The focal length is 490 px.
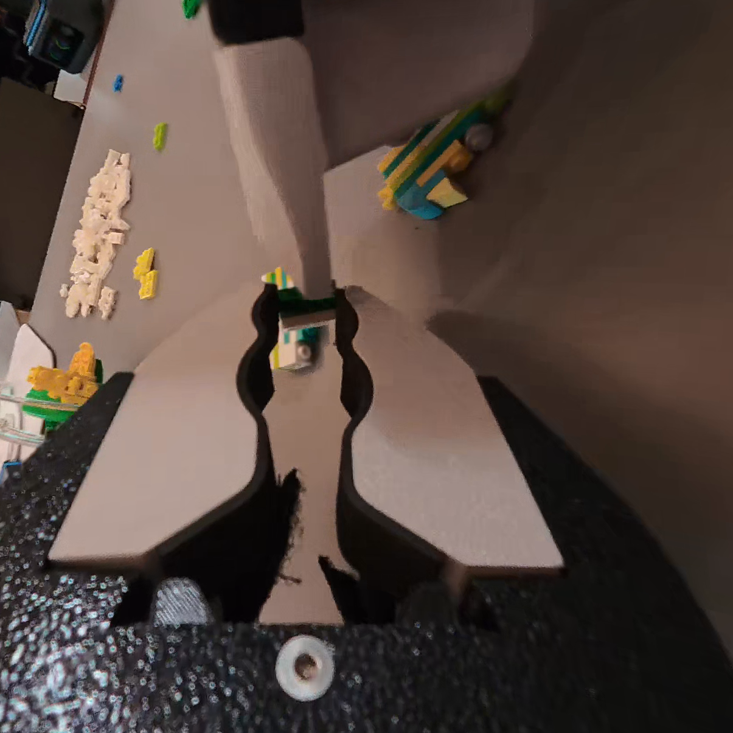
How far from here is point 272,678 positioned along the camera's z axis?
0.05 metres

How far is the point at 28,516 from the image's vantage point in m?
0.06

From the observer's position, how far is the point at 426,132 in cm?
14.6

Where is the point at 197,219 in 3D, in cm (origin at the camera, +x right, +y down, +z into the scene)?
(-9.4, -8.2, 25.4)

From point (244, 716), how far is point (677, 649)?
0.05m

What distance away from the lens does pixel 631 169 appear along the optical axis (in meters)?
0.12

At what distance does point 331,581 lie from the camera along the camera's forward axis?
0.17m

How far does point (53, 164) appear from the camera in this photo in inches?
20.24

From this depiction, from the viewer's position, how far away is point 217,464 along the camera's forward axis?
75 millimetres

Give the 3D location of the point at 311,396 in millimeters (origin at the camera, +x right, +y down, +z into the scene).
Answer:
(-22, 10, 180)

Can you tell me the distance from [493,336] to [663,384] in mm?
39

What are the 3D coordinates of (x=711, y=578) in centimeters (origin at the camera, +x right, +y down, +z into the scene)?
(6.2, 3.8, 10.4)

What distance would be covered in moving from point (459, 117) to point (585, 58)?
0.03 metres

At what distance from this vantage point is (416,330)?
0.359 feet

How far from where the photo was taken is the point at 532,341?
129 millimetres
